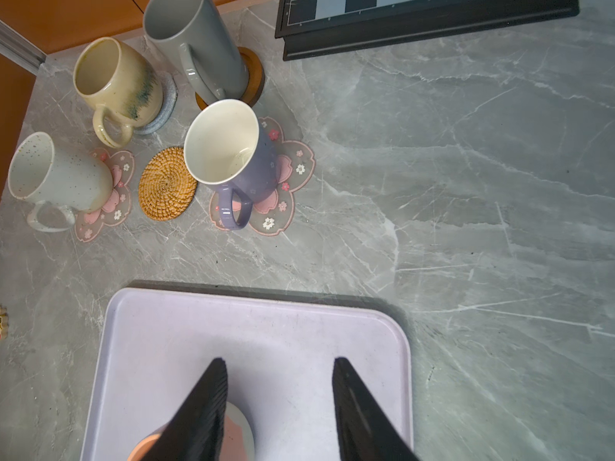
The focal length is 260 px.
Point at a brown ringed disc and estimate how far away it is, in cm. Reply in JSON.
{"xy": [256, 72], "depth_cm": 36.5}
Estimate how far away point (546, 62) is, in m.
0.262
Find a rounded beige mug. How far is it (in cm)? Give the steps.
Position in the image: (119, 80)
Opposite edges: (92, 108), (146, 59)
Apparent size = √((146 − 92)² + (108 − 59)²) = 73 px
True size ≈ 9.7 cm
Distance from the camera = focal length × true size ÷ apparent size = 260 × 9.7 ÷ 73 = 34.5 cm
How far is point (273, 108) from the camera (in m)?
0.357
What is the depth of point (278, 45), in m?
0.376
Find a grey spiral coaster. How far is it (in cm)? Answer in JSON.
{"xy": [167, 104], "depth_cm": 41.7}
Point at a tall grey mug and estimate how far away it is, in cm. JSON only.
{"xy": [198, 43], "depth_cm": 27.9}
